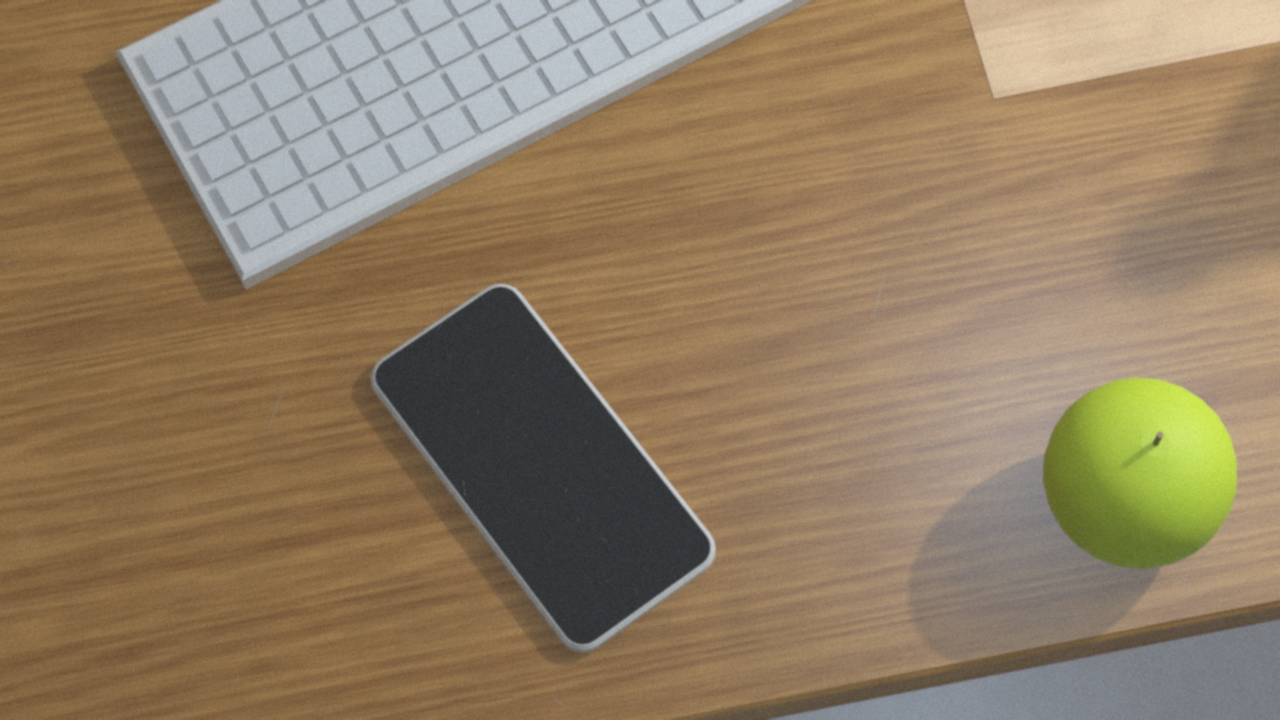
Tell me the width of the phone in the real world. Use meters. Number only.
0.08
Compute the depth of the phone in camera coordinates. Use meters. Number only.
1.03
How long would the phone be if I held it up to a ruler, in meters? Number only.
0.16
